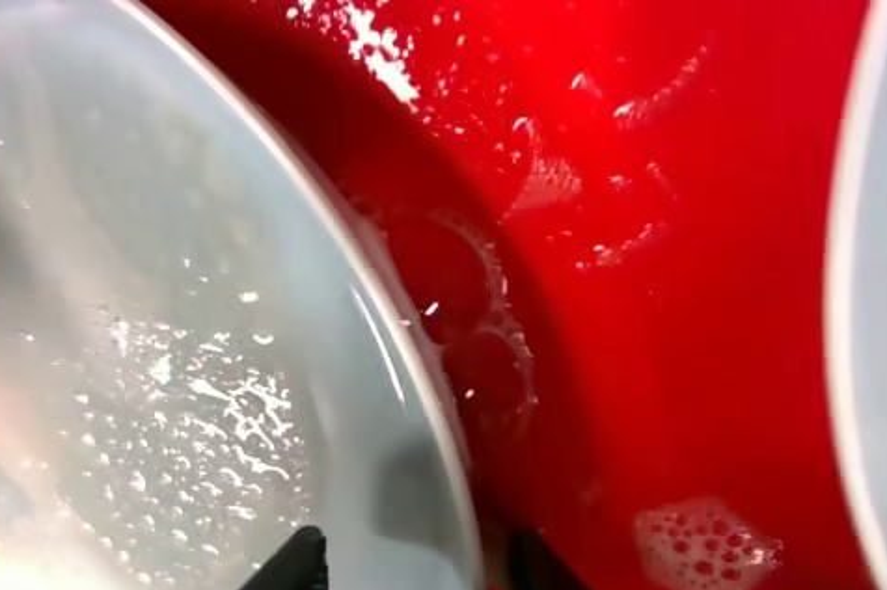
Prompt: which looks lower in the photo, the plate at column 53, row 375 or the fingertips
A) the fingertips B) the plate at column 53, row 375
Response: A

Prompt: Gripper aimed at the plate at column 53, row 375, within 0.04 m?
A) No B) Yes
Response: A

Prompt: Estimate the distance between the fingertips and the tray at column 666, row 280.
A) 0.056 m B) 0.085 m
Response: A

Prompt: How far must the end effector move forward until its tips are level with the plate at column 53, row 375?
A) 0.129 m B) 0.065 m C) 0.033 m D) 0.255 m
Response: C

